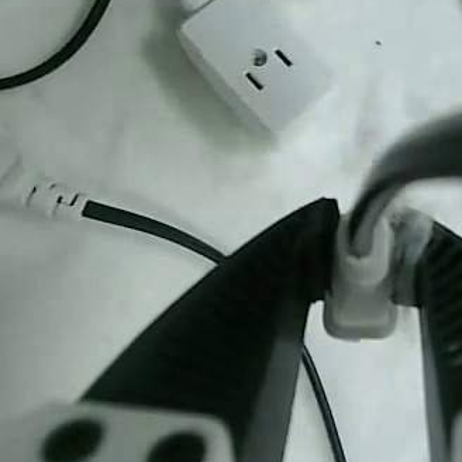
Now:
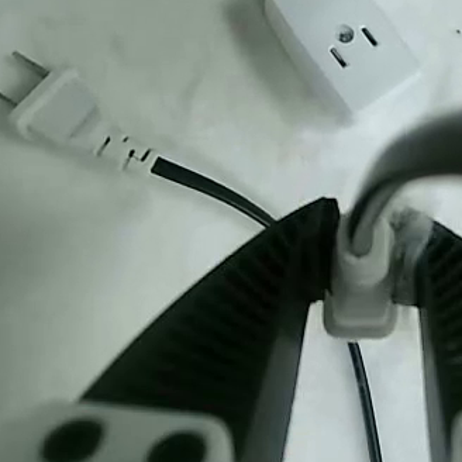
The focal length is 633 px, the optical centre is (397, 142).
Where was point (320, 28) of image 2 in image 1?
[234, 55]
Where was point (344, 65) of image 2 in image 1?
[260, 88]
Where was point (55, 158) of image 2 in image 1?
out of view
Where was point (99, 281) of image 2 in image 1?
[40, 330]
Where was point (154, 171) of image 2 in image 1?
[85, 214]
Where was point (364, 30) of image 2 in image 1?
[277, 52]
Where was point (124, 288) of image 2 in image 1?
[66, 334]
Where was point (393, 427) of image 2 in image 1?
[355, 439]
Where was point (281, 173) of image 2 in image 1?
[214, 202]
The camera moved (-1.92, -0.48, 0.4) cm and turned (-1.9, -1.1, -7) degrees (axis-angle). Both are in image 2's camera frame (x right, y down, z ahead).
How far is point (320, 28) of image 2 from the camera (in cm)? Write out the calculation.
In image 1: (234, 55)
Lens distortion: small
Corrected for the turn = (234, 55) rotated by (1.9, 1.1, 7) degrees = (259, 15)
Shift in x = 259 − 320 = -61 px
Pixels from centre = 259 − 397 = -138 px
Depth = (focal length × move right − pixels from centre × move ahead) ÷ shift = (633 × (-1.92) − (-138) × 0.4) ÷ (-61) = (-1215.36 − (-55.2)) ÷ (-61) = -1160.16 ÷ (-61) = 19.0 cm
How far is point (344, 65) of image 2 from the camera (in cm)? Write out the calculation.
In image 1: (260, 88)
Lens distortion: small
Corrected for the turn = (260, 88) rotated by (1.9, 1.1, 7) degrees = (281, 52)
Shift in x = 281 − 344 = -63 px
Pixels from centre = 281 − 397 = -116 px
Depth = (focal length × move right − pixels from centre × move ahead) ÷ shift = (633 × (-1.92) − (-116) × 0.4) ÷ (-63) = (-1215.36 − (-46.4)) ÷ (-63) = -1168.96 ÷ (-63) = 18.6 cm
